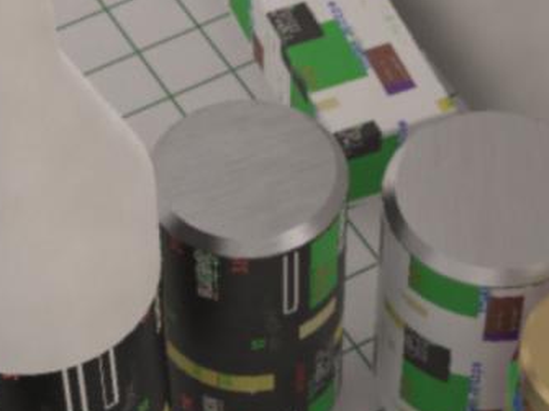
The distance from the camera to the can at pixel <253, 270> is 0.674 m.
The camera sees the point at <264, 23> at a depth of 0.849 m.
Taking depth into account, the can at pixel <253, 270> and the bottle at pixel <30, 261> are 0.120 m apart.
